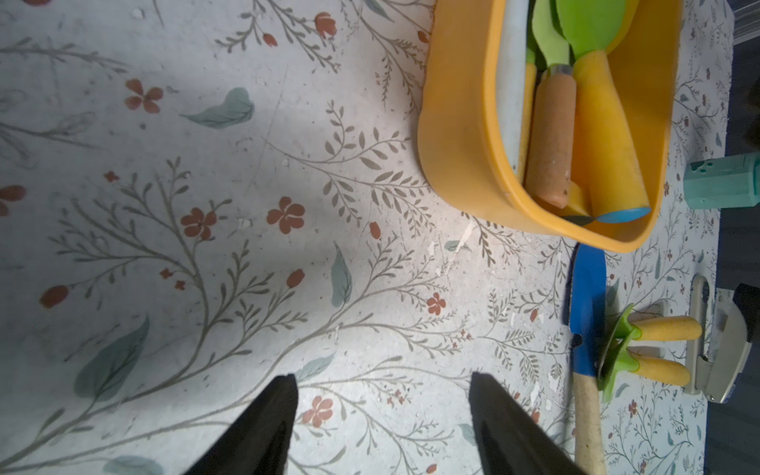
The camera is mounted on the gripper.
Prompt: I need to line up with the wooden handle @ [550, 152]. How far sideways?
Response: 9.9 centimetres to the right.

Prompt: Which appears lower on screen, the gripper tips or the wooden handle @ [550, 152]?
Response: The gripper tips.

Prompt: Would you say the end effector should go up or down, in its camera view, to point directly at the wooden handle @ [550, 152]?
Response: Up.

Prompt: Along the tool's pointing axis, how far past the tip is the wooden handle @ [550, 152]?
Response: Approximately 9.5 centimetres.

